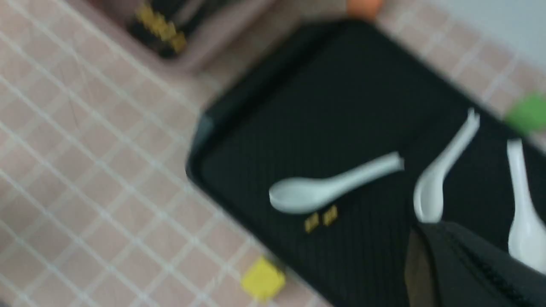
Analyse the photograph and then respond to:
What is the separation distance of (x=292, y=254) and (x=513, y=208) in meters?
0.260

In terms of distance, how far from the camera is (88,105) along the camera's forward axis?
0.457 metres

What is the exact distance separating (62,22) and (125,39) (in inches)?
6.44

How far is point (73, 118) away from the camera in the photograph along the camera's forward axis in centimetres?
45.4

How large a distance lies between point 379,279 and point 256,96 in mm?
247

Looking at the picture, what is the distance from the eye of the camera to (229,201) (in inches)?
17.42

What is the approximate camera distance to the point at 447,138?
463mm

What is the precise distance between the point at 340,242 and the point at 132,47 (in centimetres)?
30.0

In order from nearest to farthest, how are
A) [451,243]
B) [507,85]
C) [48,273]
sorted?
1. [451,243]
2. [48,273]
3. [507,85]

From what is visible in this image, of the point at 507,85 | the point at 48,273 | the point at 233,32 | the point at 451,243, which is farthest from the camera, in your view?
the point at 507,85

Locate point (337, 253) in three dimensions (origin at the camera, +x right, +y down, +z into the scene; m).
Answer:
(0.063, 0.104, 0.434)

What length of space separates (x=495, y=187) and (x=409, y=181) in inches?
3.94

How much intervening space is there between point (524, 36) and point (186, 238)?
17.70 inches

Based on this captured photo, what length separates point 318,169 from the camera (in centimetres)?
45.3

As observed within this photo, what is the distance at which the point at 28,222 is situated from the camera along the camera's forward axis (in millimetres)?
434

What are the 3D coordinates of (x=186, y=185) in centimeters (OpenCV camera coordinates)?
(-10.9, 2.9, 44.5)

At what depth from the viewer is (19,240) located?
1.410 ft

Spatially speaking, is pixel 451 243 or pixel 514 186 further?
pixel 514 186

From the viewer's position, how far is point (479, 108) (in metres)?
0.463

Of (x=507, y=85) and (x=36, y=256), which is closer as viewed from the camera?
(x=36, y=256)

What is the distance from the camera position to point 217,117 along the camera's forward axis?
16.91 inches

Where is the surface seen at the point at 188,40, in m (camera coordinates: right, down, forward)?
(-0.112, -0.146, 0.472)
